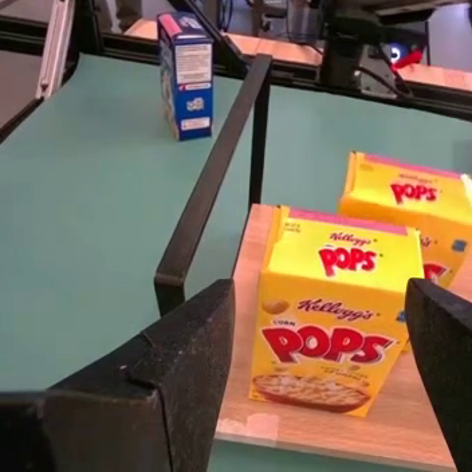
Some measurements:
With respect to the yellow cereal box at (341,263), does the black frame bar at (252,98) appear down or up in the frame? Answer: Up
I need the yellow cereal box at (341,263) at the black frame bar. Do I move it left or right in the picture? Answer: Left
